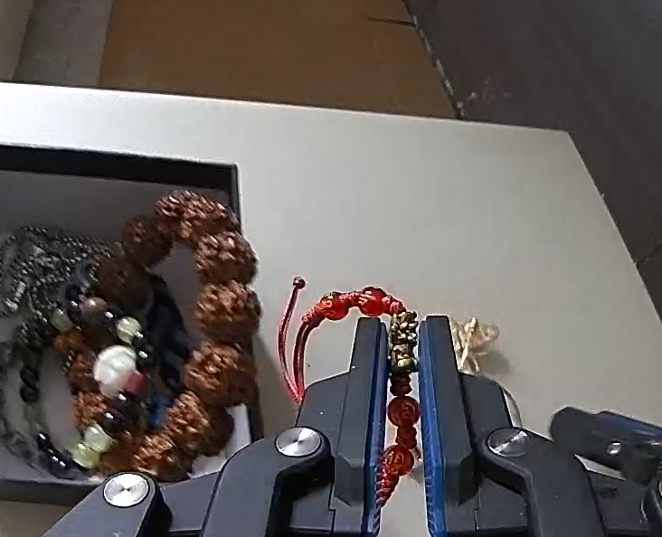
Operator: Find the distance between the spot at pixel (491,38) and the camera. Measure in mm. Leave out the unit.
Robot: 924
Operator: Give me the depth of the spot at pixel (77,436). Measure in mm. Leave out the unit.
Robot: 181
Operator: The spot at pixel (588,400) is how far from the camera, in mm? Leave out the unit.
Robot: 261
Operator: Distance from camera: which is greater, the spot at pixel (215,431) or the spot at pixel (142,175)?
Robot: spot at pixel (142,175)
